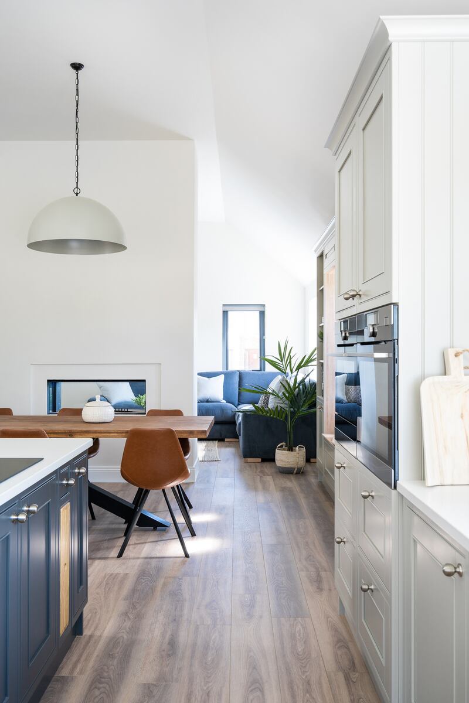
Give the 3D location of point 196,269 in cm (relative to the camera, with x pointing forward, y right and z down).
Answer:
(517, -37, -80)

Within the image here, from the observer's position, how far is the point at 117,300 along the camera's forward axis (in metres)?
4.82

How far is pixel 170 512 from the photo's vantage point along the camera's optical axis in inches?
122

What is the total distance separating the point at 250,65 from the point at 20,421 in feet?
9.07

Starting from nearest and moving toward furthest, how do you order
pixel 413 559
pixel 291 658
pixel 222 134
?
1. pixel 413 559
2. pixel 291 658
3. pixel 222 134

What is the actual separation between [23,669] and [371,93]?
2115 mm

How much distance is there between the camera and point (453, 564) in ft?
3.82

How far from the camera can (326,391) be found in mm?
4543

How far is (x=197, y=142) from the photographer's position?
193 inches

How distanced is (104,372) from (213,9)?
3072 millimetres

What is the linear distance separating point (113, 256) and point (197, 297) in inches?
36.1

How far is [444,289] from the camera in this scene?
5.17 feet

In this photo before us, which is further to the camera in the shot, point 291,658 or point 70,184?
point 70,184

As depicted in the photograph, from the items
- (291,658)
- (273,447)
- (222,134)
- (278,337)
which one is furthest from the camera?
(278,337)

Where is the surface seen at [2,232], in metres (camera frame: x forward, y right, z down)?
(4.81, -2.11, -1.09)

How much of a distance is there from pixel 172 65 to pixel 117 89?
1.79ft

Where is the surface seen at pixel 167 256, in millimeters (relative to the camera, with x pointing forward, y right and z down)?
(4848, -616, -869)

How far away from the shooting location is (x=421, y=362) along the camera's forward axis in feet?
5.17

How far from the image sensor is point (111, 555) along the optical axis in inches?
122

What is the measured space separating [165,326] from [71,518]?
9.70 feet

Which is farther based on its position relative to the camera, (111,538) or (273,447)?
(273,447)

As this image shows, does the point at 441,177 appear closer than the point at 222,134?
Yes

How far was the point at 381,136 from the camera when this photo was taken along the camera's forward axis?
167 cm
